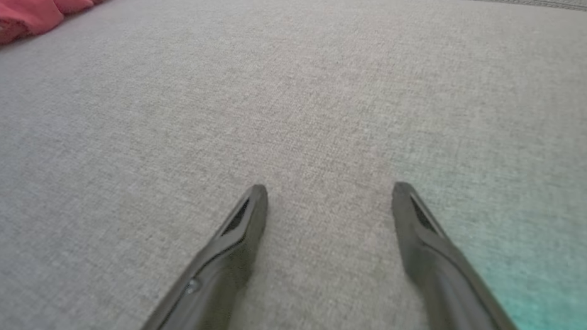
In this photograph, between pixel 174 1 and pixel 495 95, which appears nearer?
pixel 495 95

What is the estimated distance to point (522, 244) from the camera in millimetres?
81

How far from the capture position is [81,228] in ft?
0.374

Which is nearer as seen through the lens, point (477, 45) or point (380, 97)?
point (380, 97)

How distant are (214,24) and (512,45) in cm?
20.3

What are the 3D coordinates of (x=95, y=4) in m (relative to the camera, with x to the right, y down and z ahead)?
(-0.218, -0.178, 0.360)

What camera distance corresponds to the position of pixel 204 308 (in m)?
0.069

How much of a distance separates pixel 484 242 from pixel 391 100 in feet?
0.245

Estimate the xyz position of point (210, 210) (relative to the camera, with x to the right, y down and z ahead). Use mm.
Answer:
(-28, 16, 109)

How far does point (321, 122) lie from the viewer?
0.133 meters

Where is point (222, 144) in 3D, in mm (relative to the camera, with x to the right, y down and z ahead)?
(-29, -9, 132)

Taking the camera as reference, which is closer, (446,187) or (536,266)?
(536,266)

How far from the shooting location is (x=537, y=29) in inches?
7.14

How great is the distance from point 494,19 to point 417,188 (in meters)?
0.176

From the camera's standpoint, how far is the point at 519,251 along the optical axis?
0.262ft

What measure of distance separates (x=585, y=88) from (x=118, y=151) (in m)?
0.209

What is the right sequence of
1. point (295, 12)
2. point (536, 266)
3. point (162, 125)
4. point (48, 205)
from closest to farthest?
point (536, 266) → point (48, 205) → point (162, 125) → point (295, 12)

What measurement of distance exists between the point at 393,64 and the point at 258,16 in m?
0.137

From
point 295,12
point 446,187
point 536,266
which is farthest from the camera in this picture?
point 295,12

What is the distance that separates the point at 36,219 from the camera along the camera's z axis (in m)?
0.121

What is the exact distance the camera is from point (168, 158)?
13.1cm

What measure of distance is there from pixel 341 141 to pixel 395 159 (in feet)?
0.074

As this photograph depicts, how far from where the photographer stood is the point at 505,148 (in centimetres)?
10.7
